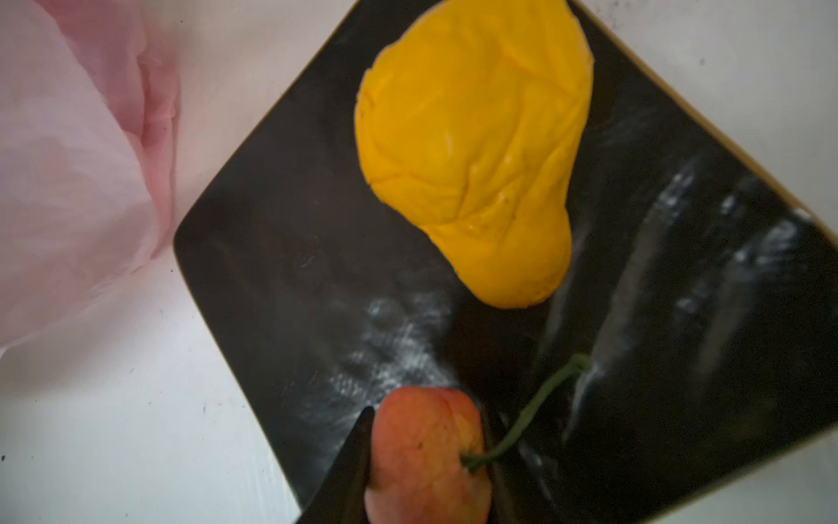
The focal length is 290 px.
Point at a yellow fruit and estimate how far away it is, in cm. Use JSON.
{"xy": [475, 93], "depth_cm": 5.4}
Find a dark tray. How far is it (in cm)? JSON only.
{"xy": [696, 297], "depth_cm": 8.8}
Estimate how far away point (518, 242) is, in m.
0.07
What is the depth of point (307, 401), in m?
0.13
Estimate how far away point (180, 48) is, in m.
0.19
